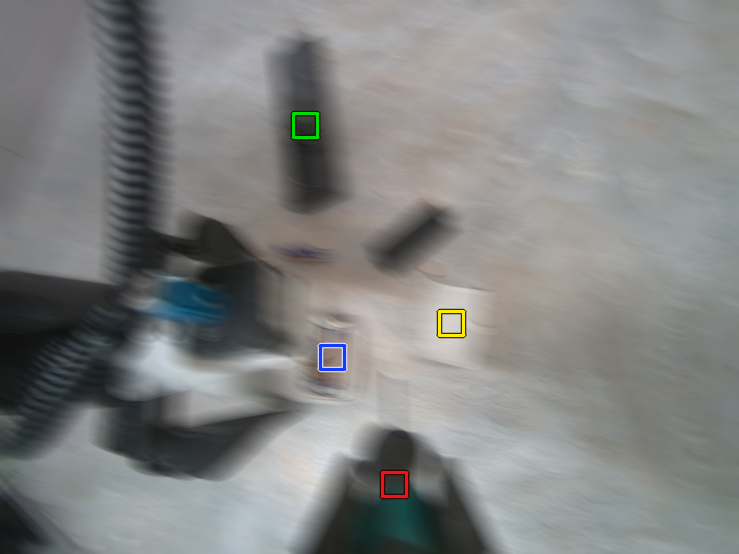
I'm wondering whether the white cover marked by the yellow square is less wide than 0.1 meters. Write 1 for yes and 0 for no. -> 1
